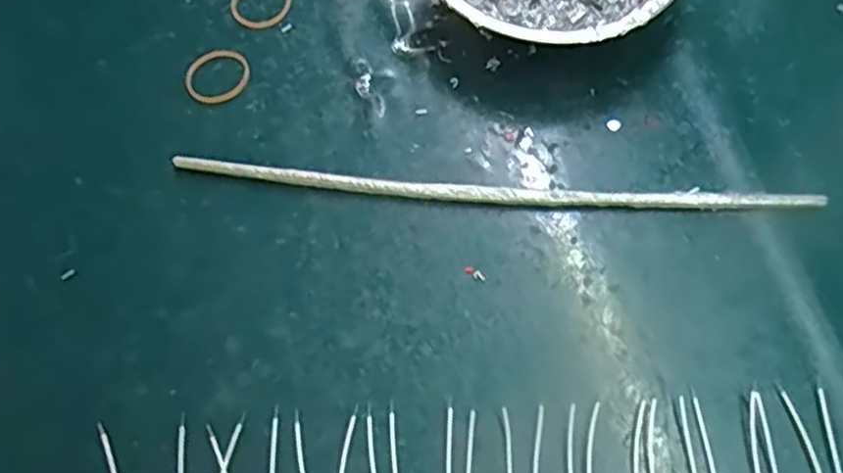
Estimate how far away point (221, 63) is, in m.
0.340
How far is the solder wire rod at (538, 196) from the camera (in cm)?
30.8
